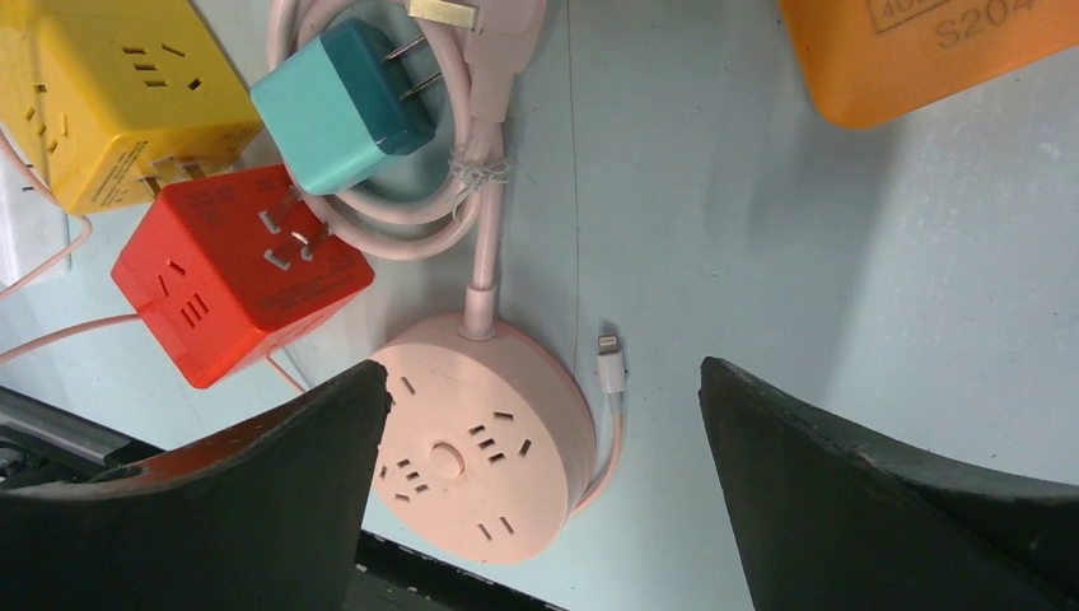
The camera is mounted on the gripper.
Of the teal adapter seen at (346, 121) and the white power strip seen at (34, 236), the one with the larger depth is the white power strip.
The breadth of the teal adapter seen at (346, 121) is about 1.9in.
The actual distance between the teal adapter seen at (346, 121) and the white power strip seen at (34, 236) is close to 10.2in.
